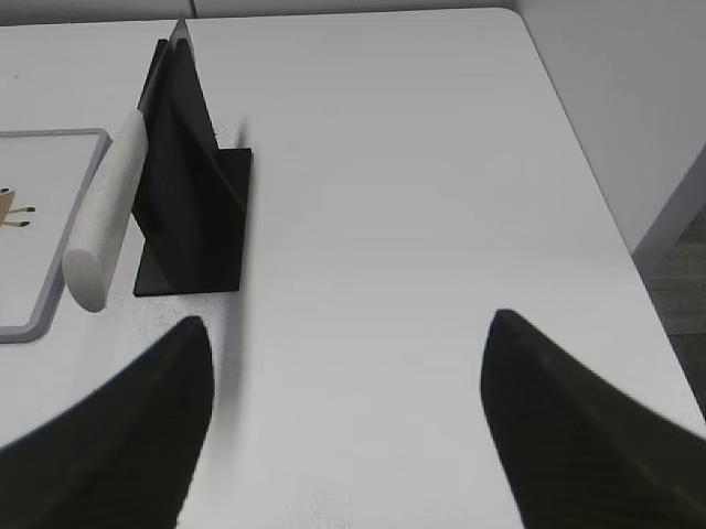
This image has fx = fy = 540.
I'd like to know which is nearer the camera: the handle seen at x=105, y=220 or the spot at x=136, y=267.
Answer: The handle seen at x=105, y=220.
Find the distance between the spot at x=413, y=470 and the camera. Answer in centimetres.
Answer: 32.7 cm.
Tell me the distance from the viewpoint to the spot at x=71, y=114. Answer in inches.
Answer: 20.9 in.
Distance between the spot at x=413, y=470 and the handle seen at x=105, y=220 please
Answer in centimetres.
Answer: 22.3 cm.
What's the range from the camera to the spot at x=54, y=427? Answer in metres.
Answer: 0.078 m.
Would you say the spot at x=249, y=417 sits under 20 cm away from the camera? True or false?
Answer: False.
